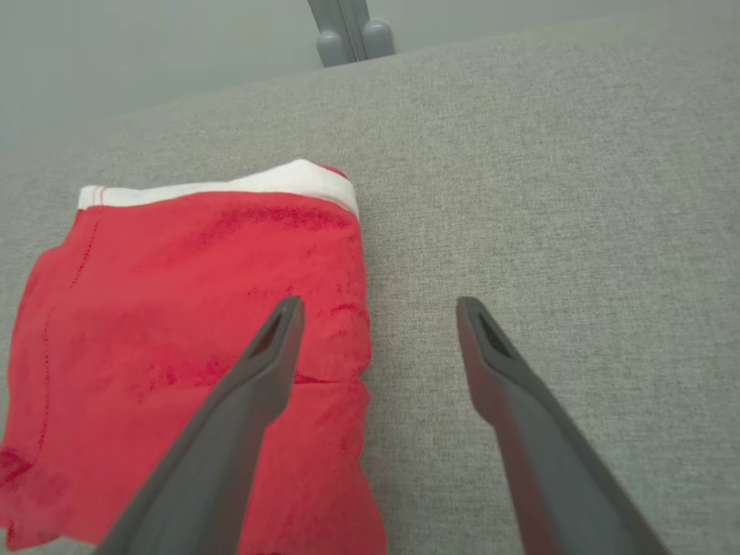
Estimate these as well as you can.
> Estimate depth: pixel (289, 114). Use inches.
10.6 in
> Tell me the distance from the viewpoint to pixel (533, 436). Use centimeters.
6.8 cm
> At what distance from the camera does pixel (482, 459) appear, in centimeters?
14.5 cm
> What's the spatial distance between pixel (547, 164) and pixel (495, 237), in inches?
2.0 in
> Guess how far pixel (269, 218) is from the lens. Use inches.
6.3 in
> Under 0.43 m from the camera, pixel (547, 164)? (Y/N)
Y
